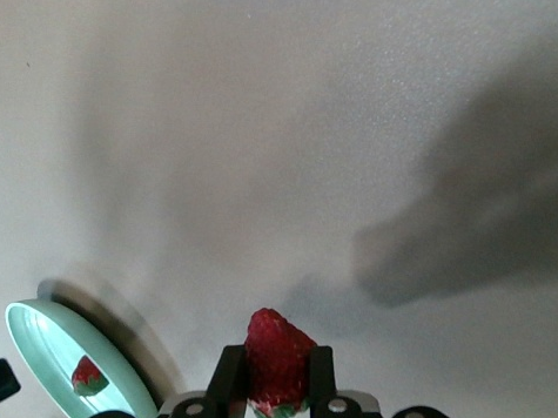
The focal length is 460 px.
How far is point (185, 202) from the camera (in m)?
0.235
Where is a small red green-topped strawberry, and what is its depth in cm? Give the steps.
Pixel: (87, 379)
Edge pixels: (75, 367), (97, 392)
Apparent size = sqrt((97 - 75)**2 + (392 - 367)**2) = 33 px
Real size ~ 2.6 cm
Distance = focal length * real size / apparent size = 460 * 2.6 / 33 = 36.2 cm
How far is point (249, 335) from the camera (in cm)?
16.2
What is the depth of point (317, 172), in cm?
18.0
